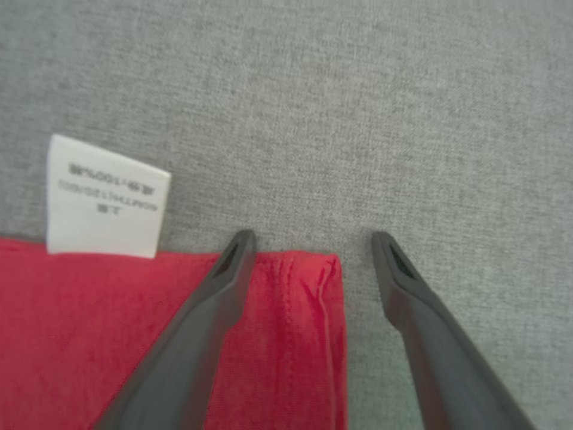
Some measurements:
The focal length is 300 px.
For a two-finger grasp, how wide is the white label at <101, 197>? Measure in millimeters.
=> 29 mm
